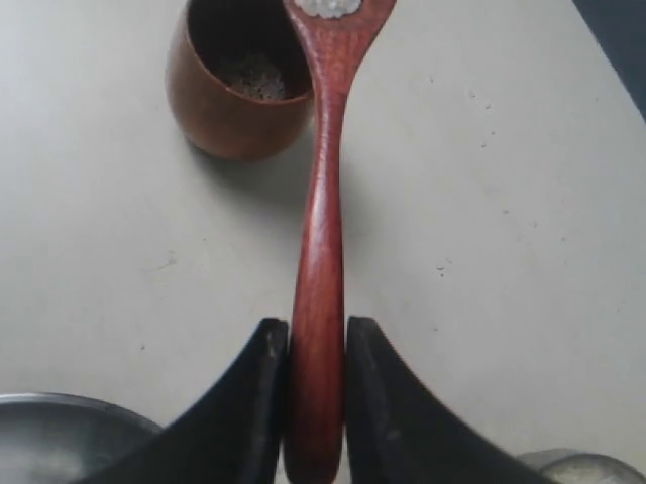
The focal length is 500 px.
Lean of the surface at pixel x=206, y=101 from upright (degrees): 7
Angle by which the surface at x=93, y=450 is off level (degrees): 17
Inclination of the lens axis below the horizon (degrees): 66
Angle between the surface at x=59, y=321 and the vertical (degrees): 90
